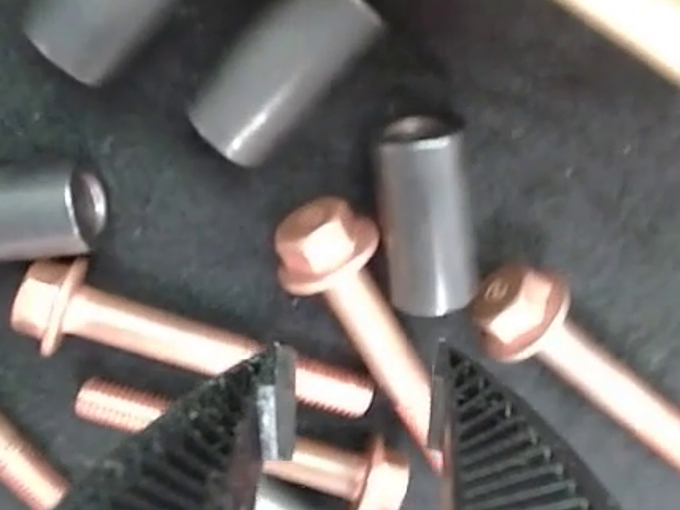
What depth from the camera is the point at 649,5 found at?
8.5 centimetres

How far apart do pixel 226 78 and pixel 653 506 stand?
0.148 m

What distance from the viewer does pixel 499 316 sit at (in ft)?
0.480

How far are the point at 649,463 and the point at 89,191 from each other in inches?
5.68

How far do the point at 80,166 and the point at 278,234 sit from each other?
1.63 inches

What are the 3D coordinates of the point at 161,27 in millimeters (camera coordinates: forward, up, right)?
(132, 42, -33)

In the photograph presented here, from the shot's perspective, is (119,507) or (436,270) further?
(436,270)

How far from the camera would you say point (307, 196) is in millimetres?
148

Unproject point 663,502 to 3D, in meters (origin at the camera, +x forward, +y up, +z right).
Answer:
(0.184, -0.062, 0.081)

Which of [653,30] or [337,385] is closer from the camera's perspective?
[653,30]

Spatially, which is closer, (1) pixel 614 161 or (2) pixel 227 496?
(2) pixel 227 496

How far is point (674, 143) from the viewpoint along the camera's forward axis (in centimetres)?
14.0

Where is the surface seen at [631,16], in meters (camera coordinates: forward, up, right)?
(0.086, 0.028, 0.034)

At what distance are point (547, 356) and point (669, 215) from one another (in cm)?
3.8

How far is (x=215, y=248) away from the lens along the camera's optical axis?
154 millimetres

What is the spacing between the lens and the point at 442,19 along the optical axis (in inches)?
5.16

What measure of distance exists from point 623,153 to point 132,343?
0.352 ft

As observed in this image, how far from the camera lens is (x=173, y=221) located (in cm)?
15.1

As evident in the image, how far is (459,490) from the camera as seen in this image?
0.094 m

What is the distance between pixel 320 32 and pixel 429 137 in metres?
0.030

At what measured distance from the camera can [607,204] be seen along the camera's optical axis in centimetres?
14.7
